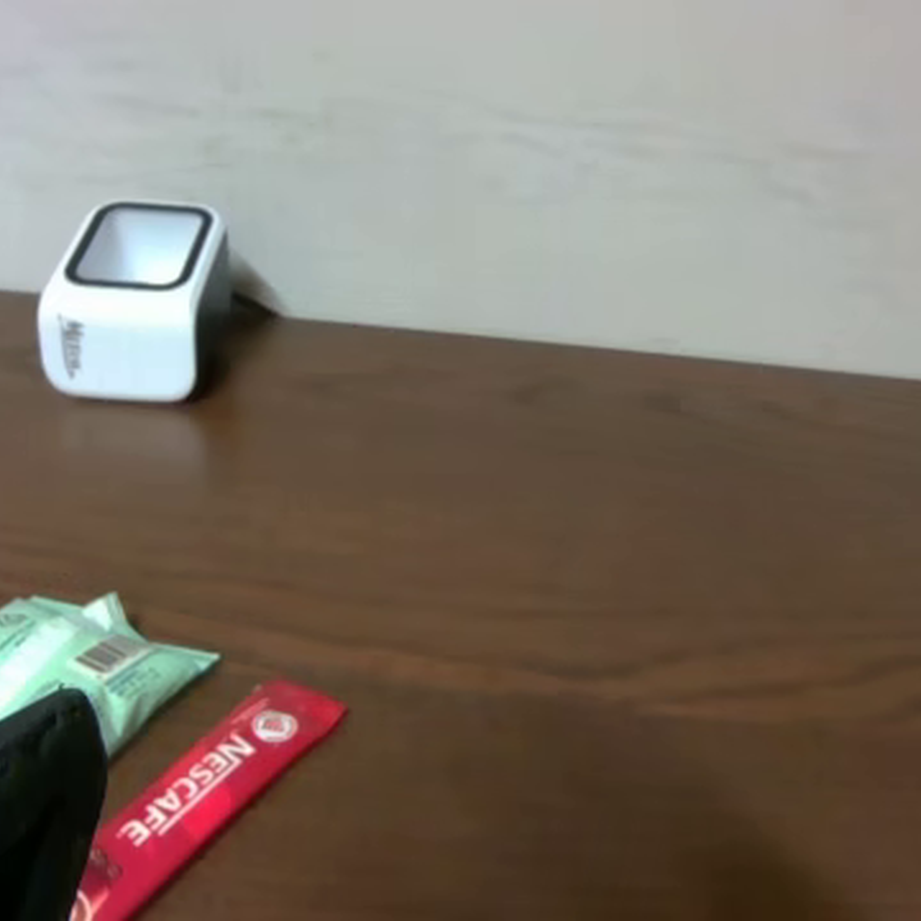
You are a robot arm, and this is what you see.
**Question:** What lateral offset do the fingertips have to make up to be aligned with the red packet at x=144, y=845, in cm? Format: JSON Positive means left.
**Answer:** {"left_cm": 10.9}

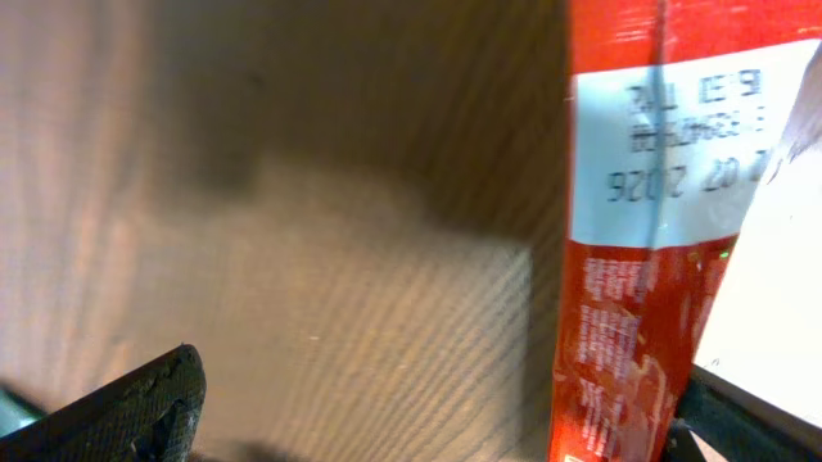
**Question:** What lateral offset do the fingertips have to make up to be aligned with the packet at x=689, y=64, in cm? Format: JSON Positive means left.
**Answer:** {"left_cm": -4.3}

